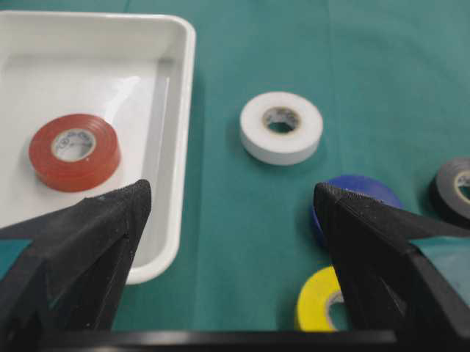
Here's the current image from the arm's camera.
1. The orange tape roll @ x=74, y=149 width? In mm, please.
71 mm
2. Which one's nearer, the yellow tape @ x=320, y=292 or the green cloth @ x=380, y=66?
The yellow tape
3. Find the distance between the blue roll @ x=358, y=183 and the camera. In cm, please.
39.0 cm
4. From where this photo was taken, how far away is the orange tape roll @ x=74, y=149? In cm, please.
42.0 cm
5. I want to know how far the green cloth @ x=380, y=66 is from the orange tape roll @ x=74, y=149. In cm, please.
33.1 cm
